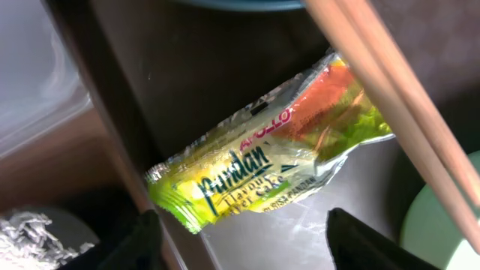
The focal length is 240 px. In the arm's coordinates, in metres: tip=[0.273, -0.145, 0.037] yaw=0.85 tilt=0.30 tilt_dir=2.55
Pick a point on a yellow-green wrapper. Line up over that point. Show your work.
Yellow-green wrapper: at (271, 156)
Spot straight below the gripper: (242, 189)
Error right in the picture ≈ 0.015 m
Error up in the picture ≈ 0.018 m
Picture right, in the arm's axes = (cos(yaw), sin(yaw)) = (cos(0.85), sin(0.85)) = (0.660, 0.751)
Picture up, in the arm's axes = (-sin(yaw), cos(yaw)) = (-0.751, 0.660)
Move = error right × picture right + error up × picture up = 0.015 × (0.660, 0.751) + 0.018 × (-0.751, 0.660) = (-0.004, 0.023) m
Goal = tip + move = (0.273, -0.145) + (-0.004, 0.023) = (0.269, -0.122) m
Length of the move = √((-0.004)² + 0.023²) = 0.023 m
Lined up before the move (within 0.02 m)? 0.023 ≥ 0.02, so no
